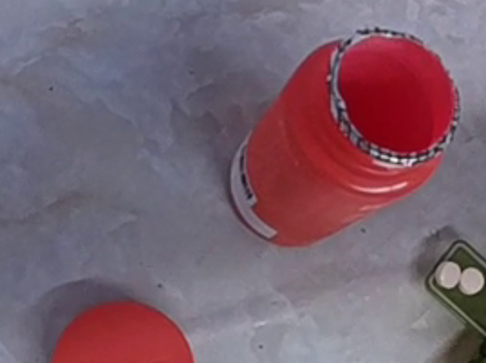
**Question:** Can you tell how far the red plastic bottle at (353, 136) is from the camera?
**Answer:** approximately 16.8 cm

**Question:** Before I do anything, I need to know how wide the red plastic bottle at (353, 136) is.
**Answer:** approximately 4.9 cm

